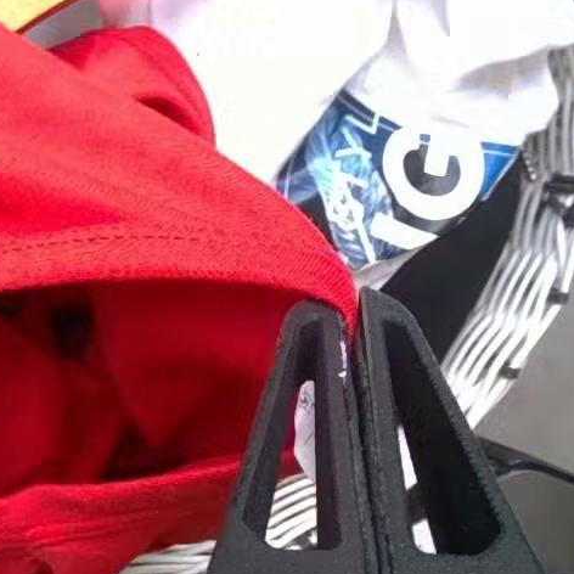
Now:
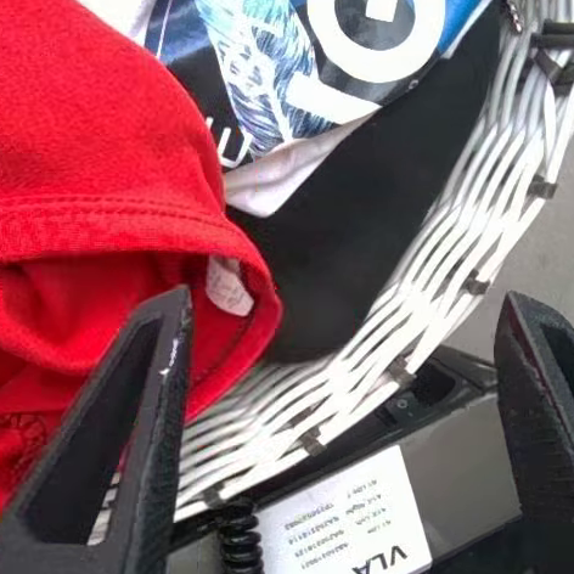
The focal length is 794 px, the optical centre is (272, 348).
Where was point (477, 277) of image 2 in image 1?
[510, 365]
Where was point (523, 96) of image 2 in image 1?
[539, 228]
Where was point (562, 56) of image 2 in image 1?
[568, 199]
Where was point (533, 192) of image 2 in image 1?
[551, 300]
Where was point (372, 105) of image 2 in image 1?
[431, 235]
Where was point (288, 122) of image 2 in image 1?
[372, 248]
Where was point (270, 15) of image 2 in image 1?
[358, 172]
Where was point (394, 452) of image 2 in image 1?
hidden
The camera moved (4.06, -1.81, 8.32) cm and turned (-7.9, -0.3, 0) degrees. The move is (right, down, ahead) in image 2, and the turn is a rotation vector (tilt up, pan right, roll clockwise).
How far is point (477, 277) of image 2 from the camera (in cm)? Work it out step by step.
Same point in image 1: (510, 365)
Lens distortion: small
Without the rotation = (510, 365) rotated by (7.9, 0.3, 0) degrees = (516, 255)
Parallax in x = 516 - 477 = 39 px
Pixels from centre = 516 - 272 = 244 px
Depth = (focal length · move right - pixels from centre · move ahead) / parallax = (794 · 4.06 - 244 · 8.32) / 39 = (3223.64 - 2030.08) / 39 = 1193.56 / 39 = 30.6 cm
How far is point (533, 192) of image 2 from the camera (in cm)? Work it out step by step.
Same point in image 1: (551, 300)
Lens distortion: small
Without the rotation = (551, 300) rotated by (7.9, 0.3, 0) degrees = (561, 188)
Parallax in x = 561 - 533 = 28 px
Pixels from centre = 561 - 272 = 289 px
Depth = (focal length · move right - pixels from centre · move ahead) / parallax = (794 · 4.06 - 289 · 8.32) / 28 = (3223.64 - 2404.48) / 28 = 819.16 / 28 = 29.3 cm
